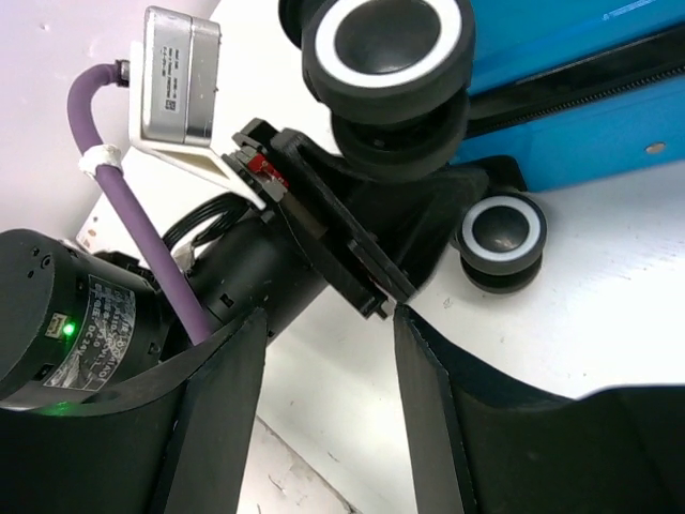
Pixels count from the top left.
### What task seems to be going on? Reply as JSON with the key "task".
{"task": "unclear; a two-fingered gripper is held open near another robot arm and a blue zippered item"}

### I'm trying to figure out how much farther back pixel (522, 206) is than pixel (392, 104). Any idea?
11.9 cm

### Pixel (287, 426) is how far from the camera?
34.5 cm

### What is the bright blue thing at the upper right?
It looks like a blue case or bag with a black zipper strip.

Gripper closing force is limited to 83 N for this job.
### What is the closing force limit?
The closing force limit is 83 N.

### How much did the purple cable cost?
The photo can't show what the purple cable cost.

### Checking: how far is the wheels at (387, 44) from my camera right now?
13.4 cm

### How far back from the lens is pixel (80, 192)?
70.1 cm

